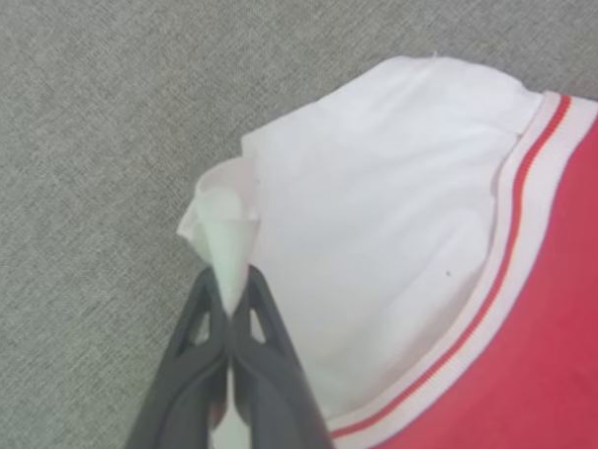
(1) I'd like the distance from the camera to point 122,427.
A: 3.4 cm
B: 7.2 cm
C: 15.2 cm
D: 1.6 cm
Solution: C
(2) Distance from camera to point 332,17 minus distance to point 414,358: what is it?
A: 2.6 cm
B: 5.5 cm
Solution: A
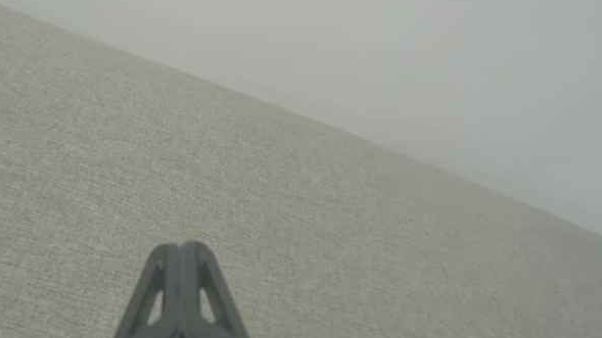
(3) I'd like the distance from the camera to point 353,264.
A: 118.7 cm
B: 59.4 cm
C: 29.7 cm
Solution: C
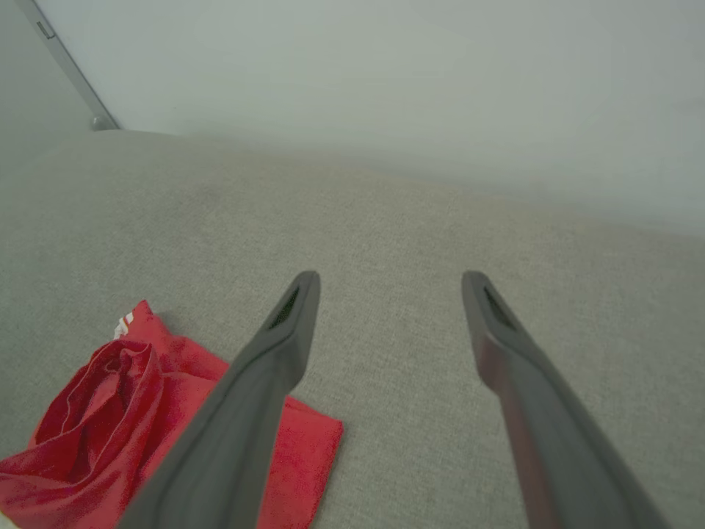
(4) I'd like the distance from the camera to point 205,137.
A: 130.9 cm
B: 85.3 cm
C: 201.0 cm
D: 308.5 cm
Solution: B
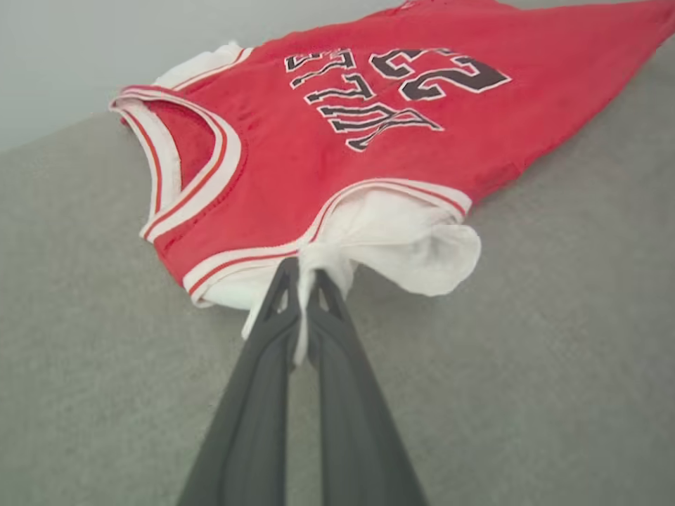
(5) I'd like the distance from the camera to point 202,388.
A: 16.6 cm
B: 32.8 cm
Solution: A
